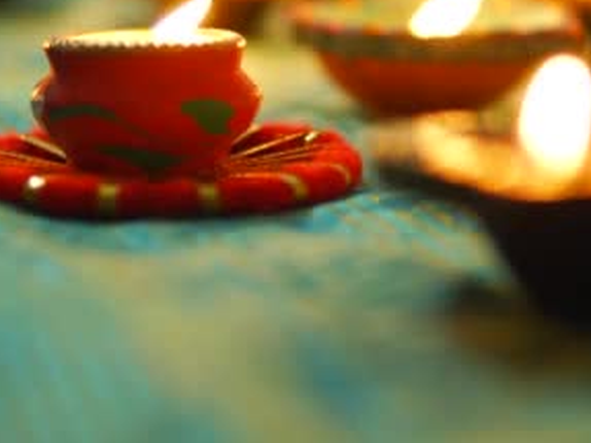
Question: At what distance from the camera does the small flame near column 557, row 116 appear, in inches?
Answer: 14 inches

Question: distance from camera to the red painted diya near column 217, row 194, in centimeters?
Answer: 39 centimeters

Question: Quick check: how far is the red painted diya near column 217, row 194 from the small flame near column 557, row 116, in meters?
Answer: 0.07 meters

